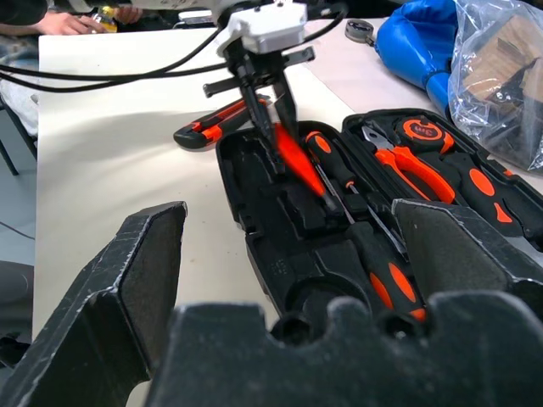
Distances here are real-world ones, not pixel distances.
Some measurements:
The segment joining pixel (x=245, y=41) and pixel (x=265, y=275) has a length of 16.8 cm.
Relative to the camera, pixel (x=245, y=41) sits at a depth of 24.1 cm.
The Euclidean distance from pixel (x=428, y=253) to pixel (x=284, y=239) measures 19.2 cm.
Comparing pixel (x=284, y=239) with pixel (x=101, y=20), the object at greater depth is pixel (x=101, y=20).
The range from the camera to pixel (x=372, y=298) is 23.7 cm.
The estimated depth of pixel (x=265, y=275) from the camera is 24.0 cm.
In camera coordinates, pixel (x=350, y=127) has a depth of 37.9 cm.
